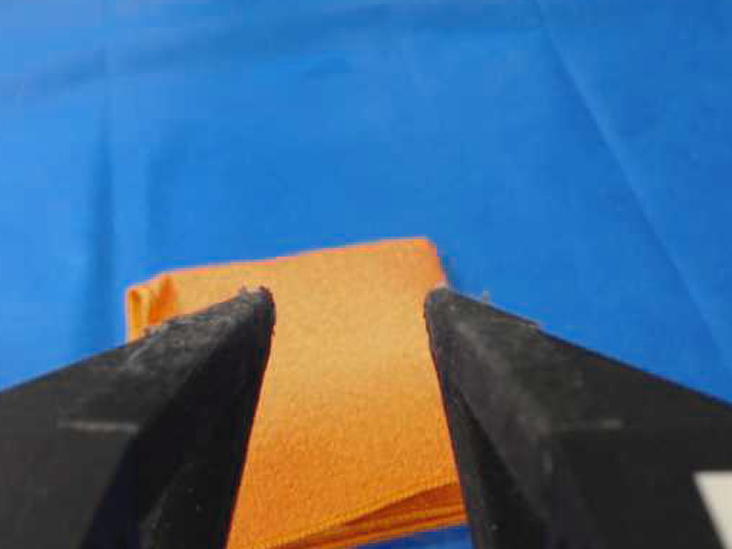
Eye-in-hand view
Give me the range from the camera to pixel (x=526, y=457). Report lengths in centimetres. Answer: 10 cm
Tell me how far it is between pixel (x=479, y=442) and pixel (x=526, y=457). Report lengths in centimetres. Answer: 3 cm
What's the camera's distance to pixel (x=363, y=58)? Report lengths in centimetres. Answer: 57 cm
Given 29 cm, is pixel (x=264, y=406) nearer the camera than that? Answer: No
